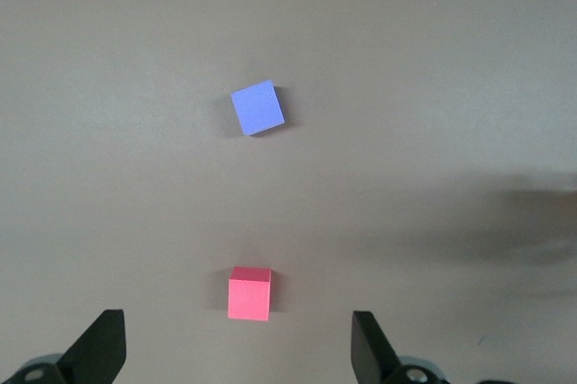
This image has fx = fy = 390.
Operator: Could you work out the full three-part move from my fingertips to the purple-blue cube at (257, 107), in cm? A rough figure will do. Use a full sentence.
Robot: To touch the purple-blue cube at (257, 107), the robot must shift its gripper 0 cm to the right, 14 cm up and 39 cm forward.
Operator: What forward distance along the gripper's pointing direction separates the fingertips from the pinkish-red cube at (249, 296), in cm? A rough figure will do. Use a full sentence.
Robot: Counting only the direction the gripper points, the pinkish-red cube at (249, 296) is ahead of the jaw tips by 40 cm.
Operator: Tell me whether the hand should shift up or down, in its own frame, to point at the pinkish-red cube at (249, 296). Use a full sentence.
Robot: In the gripper's frame, the vertical direction toward the pinkish-red cube at (249, 296) is down.
